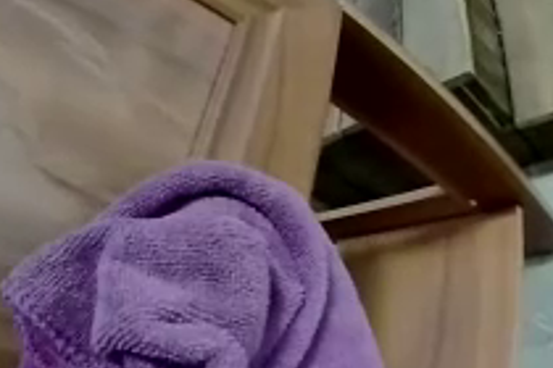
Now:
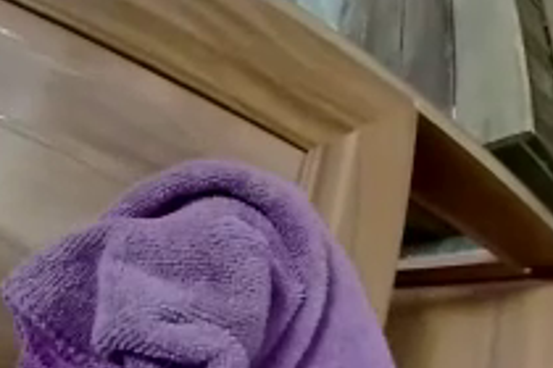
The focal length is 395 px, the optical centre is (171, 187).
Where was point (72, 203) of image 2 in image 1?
[22, 39]
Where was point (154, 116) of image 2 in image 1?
out of view
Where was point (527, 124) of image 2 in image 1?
[468, 67]
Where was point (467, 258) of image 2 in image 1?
[414, 196]
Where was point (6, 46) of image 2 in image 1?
out of view
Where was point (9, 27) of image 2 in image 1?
out of view
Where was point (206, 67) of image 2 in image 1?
out of view
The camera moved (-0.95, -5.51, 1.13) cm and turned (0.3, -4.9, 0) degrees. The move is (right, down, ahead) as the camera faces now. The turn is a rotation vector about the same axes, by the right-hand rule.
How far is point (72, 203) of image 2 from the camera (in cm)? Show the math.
In image 1: (22, 39)
Lens distortion: too large to triangulate
Depth ≈ 12.0 cm
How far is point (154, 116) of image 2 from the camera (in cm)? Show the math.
In image 1: out of view, so can't triangulate
Depth ≈ 13.4 cm
